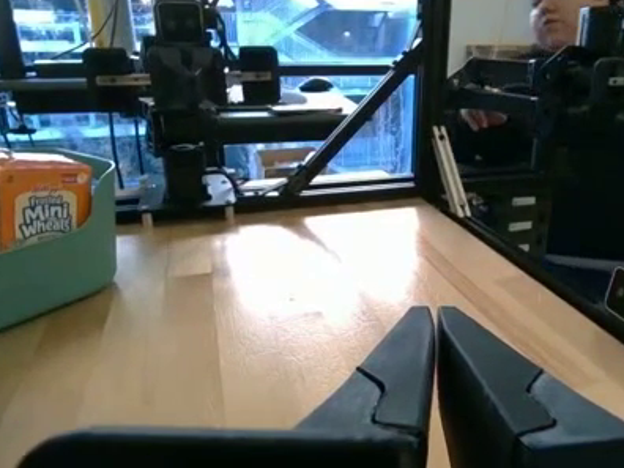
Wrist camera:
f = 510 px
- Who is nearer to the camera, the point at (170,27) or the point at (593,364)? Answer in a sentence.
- I'd say the point at (593,364).
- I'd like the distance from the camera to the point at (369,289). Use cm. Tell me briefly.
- 52.0cm.
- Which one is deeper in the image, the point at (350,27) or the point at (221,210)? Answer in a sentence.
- I'd go with the point at (350,27).
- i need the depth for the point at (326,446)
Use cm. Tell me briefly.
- Roughly 3.5cm from the viewpoint.
